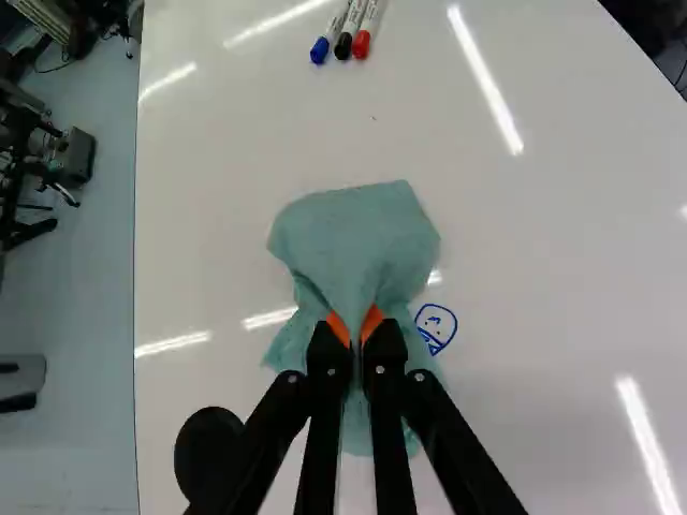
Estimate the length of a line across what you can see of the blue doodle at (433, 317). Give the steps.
True size ≈ 3.7 cm
Opposite edges: (426, 304), (448, 343)
Apparent size = √((448 - 426)² + (343 - 304)²) = 45 px
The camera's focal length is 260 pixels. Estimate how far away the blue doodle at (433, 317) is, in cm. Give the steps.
Depth = focal length · true size / apparent size = 260 · 3.7 / 45 = 21.4 cm
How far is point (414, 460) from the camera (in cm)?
20.1
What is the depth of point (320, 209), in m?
0.223
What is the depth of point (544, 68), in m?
0.248
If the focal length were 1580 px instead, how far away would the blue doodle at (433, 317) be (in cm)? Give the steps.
Depth = focal length · true size / apparent size = 1580 · 3.7 / 45 = 129.9 cm
